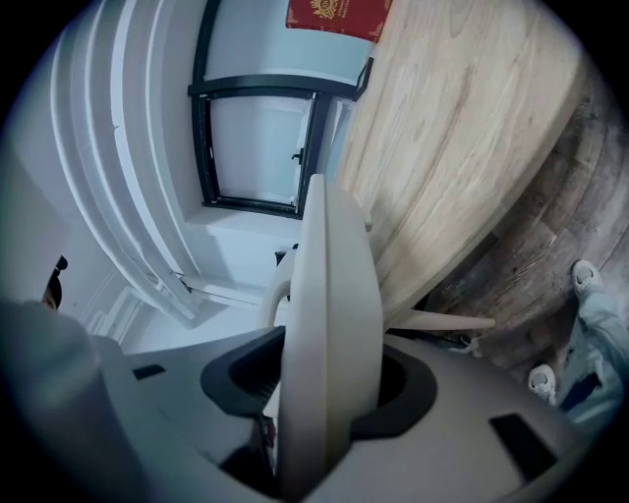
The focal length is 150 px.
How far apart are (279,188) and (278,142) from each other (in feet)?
1.121

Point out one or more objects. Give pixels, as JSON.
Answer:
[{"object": "telephone", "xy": [329, 344]}]

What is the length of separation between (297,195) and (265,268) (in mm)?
687

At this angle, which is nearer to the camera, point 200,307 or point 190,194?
point 190,194

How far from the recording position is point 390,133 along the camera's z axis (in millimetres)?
163

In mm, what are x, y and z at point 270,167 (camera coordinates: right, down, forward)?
(-339, -645, 982)

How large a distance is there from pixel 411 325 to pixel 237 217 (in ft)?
4.080

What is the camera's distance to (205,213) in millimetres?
1040

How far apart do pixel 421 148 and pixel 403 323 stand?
0.345 metres

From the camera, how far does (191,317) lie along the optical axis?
1.373 meters

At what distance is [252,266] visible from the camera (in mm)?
1277

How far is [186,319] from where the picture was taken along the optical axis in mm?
1253

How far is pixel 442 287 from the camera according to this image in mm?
696

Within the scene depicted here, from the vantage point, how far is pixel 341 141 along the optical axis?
0.836 m

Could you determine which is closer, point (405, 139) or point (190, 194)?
point (405, 139)

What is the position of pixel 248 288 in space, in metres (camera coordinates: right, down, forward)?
(-0.716, 0.363, 1.451)

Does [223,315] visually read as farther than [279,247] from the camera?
Yes

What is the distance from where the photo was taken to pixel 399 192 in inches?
5.75
